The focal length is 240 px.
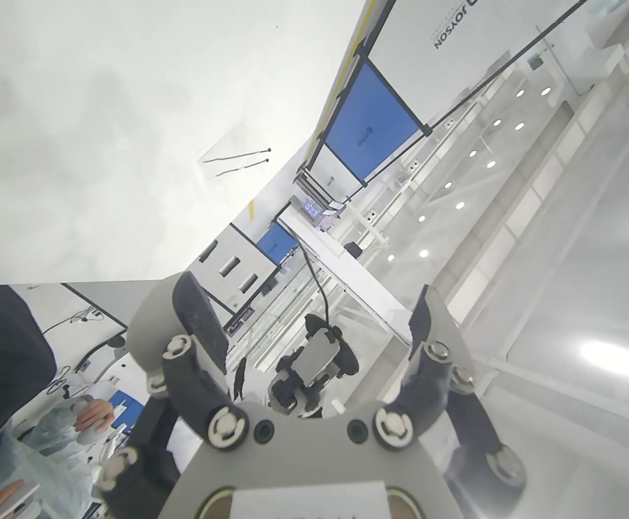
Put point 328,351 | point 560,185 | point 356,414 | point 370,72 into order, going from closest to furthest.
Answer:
1. point 356,414
2. point 328,351
3. point 370,72
4. point 560,185

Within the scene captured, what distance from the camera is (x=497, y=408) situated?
8.104 ft

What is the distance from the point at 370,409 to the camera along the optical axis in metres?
0.063

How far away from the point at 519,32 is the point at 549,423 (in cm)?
320.6

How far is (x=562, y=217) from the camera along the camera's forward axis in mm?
2917

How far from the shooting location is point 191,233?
1.623 feet

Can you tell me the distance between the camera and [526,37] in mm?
1255

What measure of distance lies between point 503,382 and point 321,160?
3.718 m

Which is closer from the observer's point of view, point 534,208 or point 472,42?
point 472,42

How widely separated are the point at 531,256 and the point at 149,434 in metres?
4.330

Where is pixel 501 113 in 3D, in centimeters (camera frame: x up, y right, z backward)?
(325.0, 391.0, -438.6)

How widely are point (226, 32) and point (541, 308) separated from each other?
3787 millimetres

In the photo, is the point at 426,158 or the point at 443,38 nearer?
the point at 443,38

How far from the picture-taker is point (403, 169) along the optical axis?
15.310 feet

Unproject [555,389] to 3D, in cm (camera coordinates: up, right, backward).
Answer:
(-115.7, 247.0, -211.6)

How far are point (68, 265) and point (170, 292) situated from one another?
270 millimetres

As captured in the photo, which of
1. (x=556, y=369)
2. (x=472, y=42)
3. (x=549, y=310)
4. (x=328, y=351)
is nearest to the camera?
(x=328, y=351)

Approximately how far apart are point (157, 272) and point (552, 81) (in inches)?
234.22

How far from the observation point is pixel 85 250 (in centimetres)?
25.0

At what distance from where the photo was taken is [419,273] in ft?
12.969

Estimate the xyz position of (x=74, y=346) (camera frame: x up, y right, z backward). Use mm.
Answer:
(-688, -2214, -2036)

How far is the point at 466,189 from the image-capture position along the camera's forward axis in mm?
4221

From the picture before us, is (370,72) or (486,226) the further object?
(486,226)
